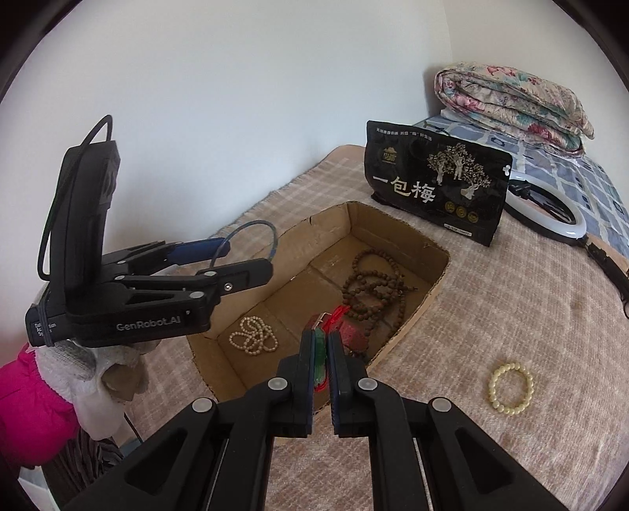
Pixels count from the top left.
Input: Assess if the point at x=476, y=421 is at a larger distance from the camera than the point at x=479, y=257. Write 1 for yes and 0 for no.
Output: 0
Input: Checking: how far is the point at x=303, y=388 from the point at x=180, y=281? Reply in plain English.
Output: Measured in 3D, the distance from the point at x=303, y=388 to the point at x=180, y=281 is 8 cm.
Input: The point at x=315, y=160 is how far from the camera? Reply in plain English.
Output: Measured from the camera, the point at x=315, y=160 is 56 cm away.
Input: Quick sanity check: the point at x=180, y=281 more than 18 cm out from the camera? Write 1 for yes and 0 for no.
Output: 0
Input: Work out which of the point at x=143, y=289 and the point at x=414, y=430 is closer to the camera. Reply in plain English.
Output: Between the point at x=143, y=289 and the point at x=414, y=430, the one more in the foreground is the point at x=414, y=430.
Input: What depth would a depth sensor at the camera report for the point at x=303, y=388? Reply in plain English.
Output: The depth at the point at x=303, y=388 is 8 cm.
